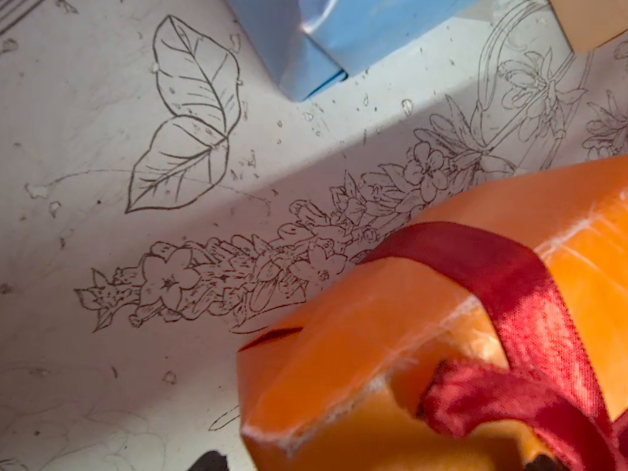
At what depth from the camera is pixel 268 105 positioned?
0.160 metres

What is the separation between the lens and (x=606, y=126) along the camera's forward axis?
191mm

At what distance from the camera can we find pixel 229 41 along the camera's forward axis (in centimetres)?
15.8

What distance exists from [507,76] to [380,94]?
0.066m

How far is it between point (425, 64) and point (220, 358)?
13.9 centimetres

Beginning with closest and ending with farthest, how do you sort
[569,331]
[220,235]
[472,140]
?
1. [569,331]
2. [220,235]
3. [472,140]

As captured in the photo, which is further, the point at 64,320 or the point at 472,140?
the point at 472,140

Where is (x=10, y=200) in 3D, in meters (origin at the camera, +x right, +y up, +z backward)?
(-0.092, 0.010, -0.143)

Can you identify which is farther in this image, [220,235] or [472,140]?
[472,140]

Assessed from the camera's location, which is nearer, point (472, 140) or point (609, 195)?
point (609, 195)

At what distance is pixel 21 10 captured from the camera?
147 millimetres

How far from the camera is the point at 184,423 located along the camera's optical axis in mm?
149

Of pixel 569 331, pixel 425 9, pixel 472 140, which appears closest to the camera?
pixel 569 331

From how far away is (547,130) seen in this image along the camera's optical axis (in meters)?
0.184

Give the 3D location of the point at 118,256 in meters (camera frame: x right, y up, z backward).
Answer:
(-0.063, -0.007, -0.148)

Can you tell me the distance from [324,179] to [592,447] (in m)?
0.119

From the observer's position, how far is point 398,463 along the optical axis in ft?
0.267

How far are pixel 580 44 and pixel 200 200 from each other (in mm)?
189

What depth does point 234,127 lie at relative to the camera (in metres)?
0.157

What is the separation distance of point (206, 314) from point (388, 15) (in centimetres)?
11.0

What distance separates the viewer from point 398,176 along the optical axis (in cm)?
16.8

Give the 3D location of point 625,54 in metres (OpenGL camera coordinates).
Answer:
(0.168, 0.092, -0.197)
